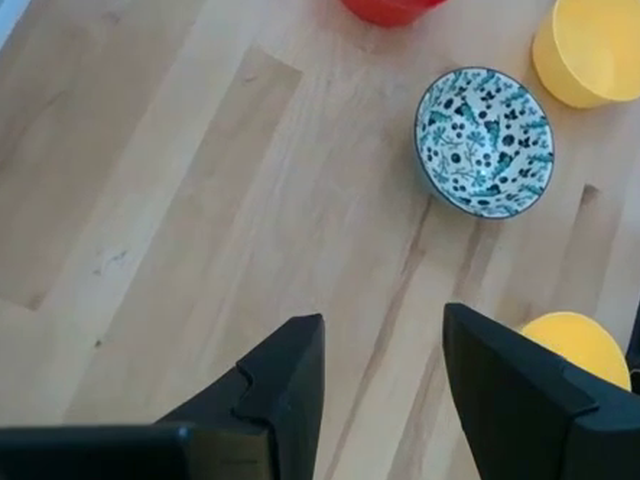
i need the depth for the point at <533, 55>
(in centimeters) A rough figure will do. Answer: 43 centimeters
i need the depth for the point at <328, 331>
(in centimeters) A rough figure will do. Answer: 36 centimeters
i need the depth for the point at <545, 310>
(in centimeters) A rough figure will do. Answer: 41 centimeters
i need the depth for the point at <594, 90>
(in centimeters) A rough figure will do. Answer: 44 centimeters
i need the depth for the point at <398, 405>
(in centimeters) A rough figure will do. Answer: 37 centimeters
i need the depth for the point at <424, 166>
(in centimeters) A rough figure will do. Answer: 34 centimeters
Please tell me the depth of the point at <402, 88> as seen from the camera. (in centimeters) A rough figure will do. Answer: 40 centimeters
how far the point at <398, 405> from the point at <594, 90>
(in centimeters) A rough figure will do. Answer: 35 centimeters
